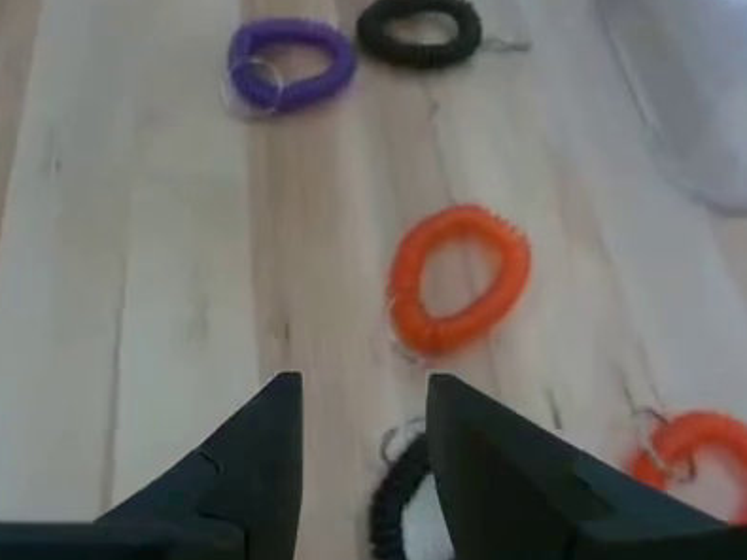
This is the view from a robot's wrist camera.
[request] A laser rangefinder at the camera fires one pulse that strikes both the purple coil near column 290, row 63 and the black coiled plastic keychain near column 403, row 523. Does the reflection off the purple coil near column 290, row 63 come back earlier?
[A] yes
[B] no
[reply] [B]
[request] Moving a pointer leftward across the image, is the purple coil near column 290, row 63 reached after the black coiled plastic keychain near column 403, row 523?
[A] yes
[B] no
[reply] [A]
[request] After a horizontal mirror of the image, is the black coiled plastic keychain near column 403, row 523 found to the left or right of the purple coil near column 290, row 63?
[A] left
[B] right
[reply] [A]
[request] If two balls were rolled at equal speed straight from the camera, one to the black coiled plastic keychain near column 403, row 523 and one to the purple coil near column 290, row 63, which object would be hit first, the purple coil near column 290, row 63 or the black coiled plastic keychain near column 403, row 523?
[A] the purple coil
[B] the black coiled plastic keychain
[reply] [B]
